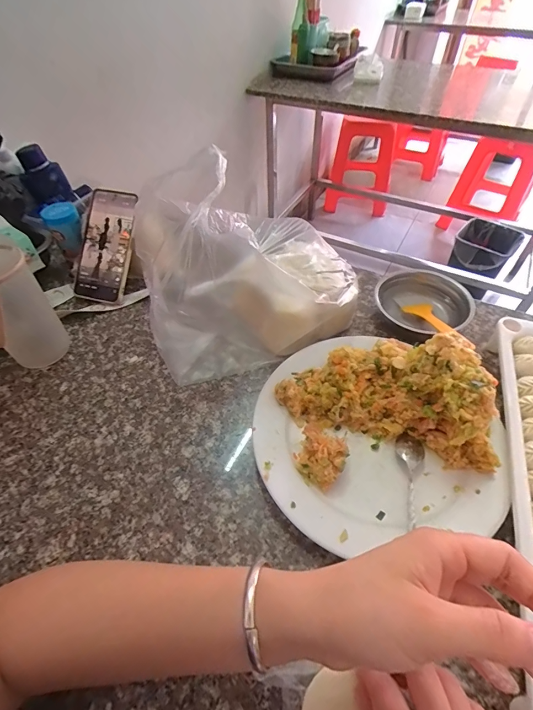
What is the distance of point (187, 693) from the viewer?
0.26m

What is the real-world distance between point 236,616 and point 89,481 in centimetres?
23.7

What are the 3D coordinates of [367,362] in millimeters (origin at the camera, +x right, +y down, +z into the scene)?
(109, 8, 388)

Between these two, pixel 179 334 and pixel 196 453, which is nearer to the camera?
pixel 196 453

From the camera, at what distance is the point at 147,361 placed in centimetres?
46.9

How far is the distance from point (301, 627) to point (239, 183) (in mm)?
1524

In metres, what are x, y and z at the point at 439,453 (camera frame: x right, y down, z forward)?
(0.172, 0.098, 0.359)

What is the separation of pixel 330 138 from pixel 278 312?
209.2cm

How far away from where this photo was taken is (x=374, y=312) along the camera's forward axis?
20.30 inches

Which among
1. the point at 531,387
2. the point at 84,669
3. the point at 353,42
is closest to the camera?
the point at 84,669

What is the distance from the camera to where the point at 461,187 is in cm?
181.4

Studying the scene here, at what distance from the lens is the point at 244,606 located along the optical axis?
19.9cm

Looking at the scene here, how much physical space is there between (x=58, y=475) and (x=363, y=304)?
0.43 meters

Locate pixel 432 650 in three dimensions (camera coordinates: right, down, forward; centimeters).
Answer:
(7.4, 13.1, 16.0)

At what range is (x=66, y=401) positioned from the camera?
433 mm

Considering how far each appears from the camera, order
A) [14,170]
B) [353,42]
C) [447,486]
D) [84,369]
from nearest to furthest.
[447,486] < [84,369] < [14,170] < [353,42]

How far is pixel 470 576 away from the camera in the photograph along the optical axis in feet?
0.69

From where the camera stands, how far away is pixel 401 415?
14.06 inches

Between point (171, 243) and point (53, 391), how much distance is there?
23.3 centimetres

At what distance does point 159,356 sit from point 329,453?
254 mm

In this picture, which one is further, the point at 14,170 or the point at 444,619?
the point at 14,170

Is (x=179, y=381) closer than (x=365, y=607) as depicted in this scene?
No

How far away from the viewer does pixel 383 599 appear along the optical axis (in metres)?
0.17
